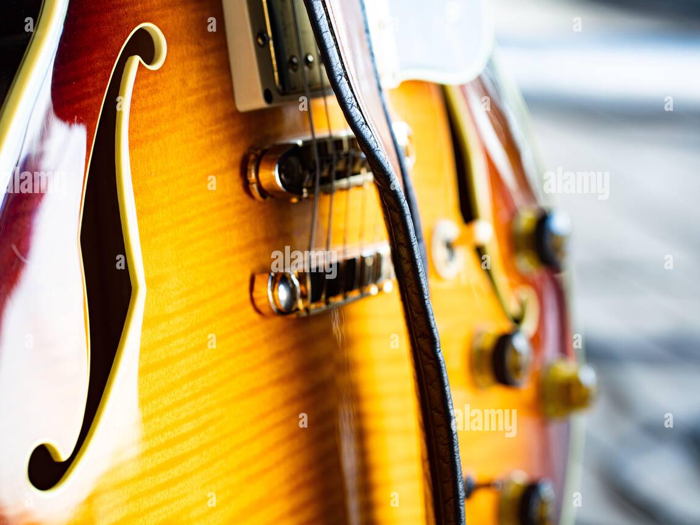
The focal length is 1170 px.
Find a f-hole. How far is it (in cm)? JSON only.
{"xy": [101, 265], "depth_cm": 39.0}
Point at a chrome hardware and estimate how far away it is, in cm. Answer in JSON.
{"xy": [324, 284], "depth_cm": 45.5}
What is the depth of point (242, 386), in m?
0.436
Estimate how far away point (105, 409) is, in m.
0.388
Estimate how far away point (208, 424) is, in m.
0.424
